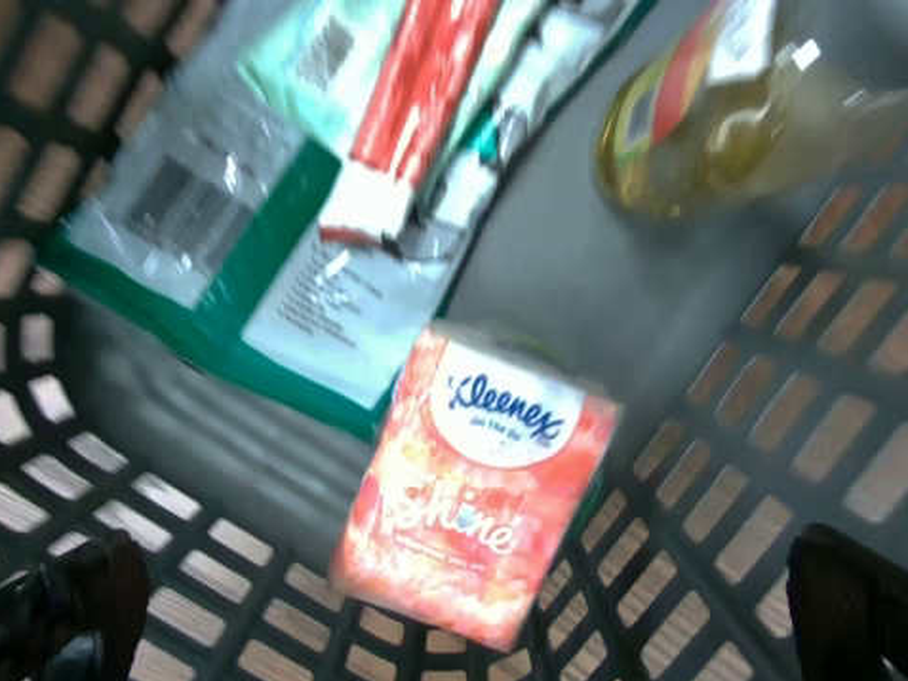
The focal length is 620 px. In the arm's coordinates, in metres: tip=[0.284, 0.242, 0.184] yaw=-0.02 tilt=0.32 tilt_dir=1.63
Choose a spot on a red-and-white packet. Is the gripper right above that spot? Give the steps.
Red-and-white packet: pixel (497, 430)
Spot straight below the gripper: (469, 448)
Gap right in the image ~ 0.007 m
Gap up in the image ~ 0.004 m
Image right, in the arm's axes = (cos(yaw), sin(yaw)) = (cos(-0.02), sin(-0.02)) = (1.000, -0.020)
Image up, in the arm's axes = (-sin(yaw), cos(yaw)) = (0.020, 1.000)
Move = gap right * image right + gap up * image up = 0.007 * (1.000, -0.020) + 0.004 * (0.020, 1.000) = (0.007, 0.004) m
New position = tip + move = (0.284, 0.242) + (0.007, 0.004) = (0.291, 0.246) m
Length of the move = sqrt(0.007**2 + 0.004**2) = 0.008 m
Lined up (within 0.02 m)? 0.008 < 0.02, so yes
